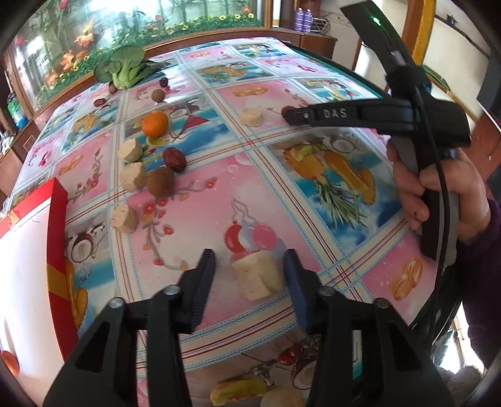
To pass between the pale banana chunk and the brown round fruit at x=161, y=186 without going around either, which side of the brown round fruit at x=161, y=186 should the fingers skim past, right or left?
right
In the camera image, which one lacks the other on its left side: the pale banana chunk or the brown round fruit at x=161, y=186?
the brown round fruit
